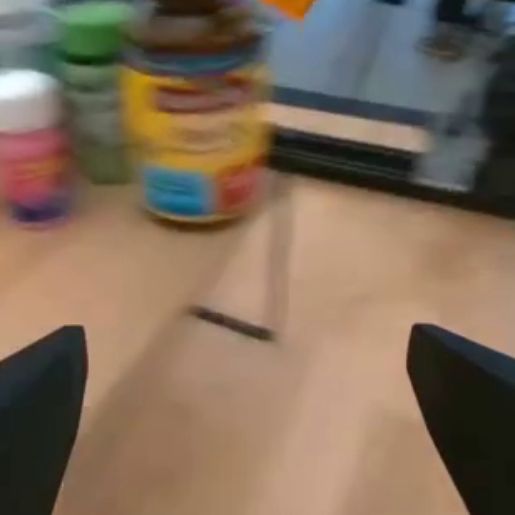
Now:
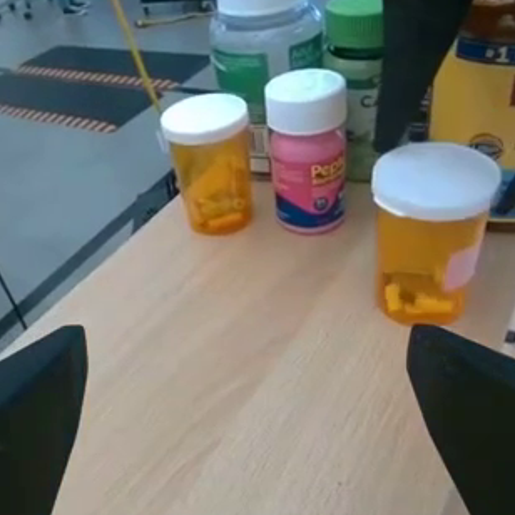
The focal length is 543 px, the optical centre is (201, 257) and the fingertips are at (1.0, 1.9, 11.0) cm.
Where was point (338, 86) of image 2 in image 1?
[47, 87]
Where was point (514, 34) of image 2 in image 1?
[164, 49]
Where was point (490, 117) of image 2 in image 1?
[150, 123]
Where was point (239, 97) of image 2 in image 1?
out of view
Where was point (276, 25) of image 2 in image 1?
[4, 27]
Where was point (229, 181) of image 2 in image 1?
out of view
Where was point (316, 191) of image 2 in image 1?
[24, 187]
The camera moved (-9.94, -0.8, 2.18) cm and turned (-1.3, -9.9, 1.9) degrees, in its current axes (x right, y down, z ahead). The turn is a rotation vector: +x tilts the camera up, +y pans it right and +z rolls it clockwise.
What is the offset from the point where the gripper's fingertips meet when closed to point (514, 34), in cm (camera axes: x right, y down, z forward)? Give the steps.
In image 1: (164, 49)
Lens distortion: small
Without the rotation = (164, 49) rotated by (1.3, 9.9, -1.9) degrees = (251, 34)
Disparity in x = 251 - 514 = -263 px
Pixels from centre = 251 - 201 = 50 px
Depth = (focal length * move right - pixels from centre * move ahead) / disparity = (543 * (-9.94) - 50 * 2.18) / (-263) = (-5397.42 - 109) / (-263) = -5506.42 / (-263) = 20.9 cm
Right of the camera ~ 12.1 cm
Down from the camera ~ -8.8 cm
From the fingertips = (right, down, depth) - fingertips = (12.1, -8.8, 20.9) - (1.0, 1.9, 11.0) = (11.1, -10.7, 9.9) cm
Between the fingers? no
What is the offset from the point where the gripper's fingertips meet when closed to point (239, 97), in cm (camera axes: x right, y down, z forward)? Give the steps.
In image 1: out of view, so can't triangulate
Estimated depth ~ 31.4 cm
Right of the camera = (x - centre x) * depth / focal length = (239 - 201) * 31.4 / 543 = 2.2 cm
Down from the camera = (y - centre y) * depth / focal length = (97 - 257) * 31.4 / 543 = -9.3 cm
From the fingertips = (right, down, depth) - fingertips = (2.2, -9.3, 31.4) - (1.0, 1.9, 11.0) = (1.2, -11.2, 20.4) cm
Between the fingers? no
